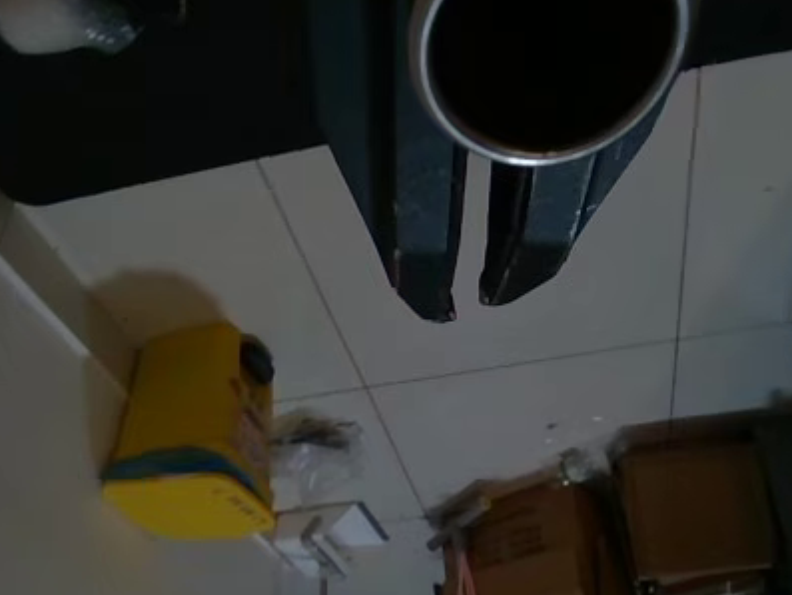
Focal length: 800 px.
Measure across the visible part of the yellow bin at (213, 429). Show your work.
Actual size ≈ 21.7 cm
Opposite edges: (120, 431), (267, 429)
Apparent size = √((267 - 120)² + (431 - 429)²) = 147 px
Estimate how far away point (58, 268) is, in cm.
108.9
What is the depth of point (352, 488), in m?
1.686
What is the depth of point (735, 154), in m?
0.978
